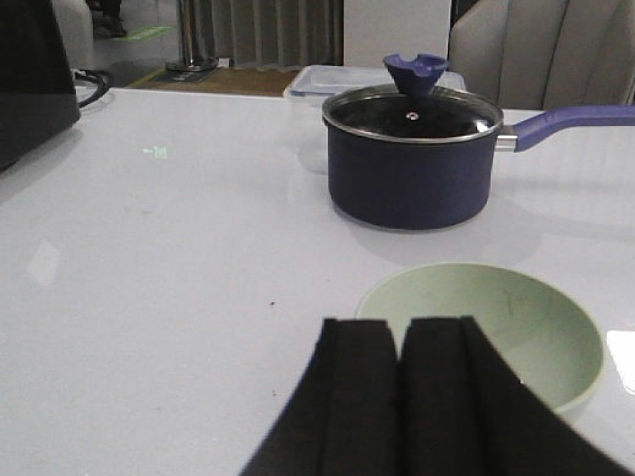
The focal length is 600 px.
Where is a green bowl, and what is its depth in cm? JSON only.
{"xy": [547, 339], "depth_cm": 37.3}
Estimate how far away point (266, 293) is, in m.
0.452
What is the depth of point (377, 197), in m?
0.541
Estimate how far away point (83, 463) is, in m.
0.310
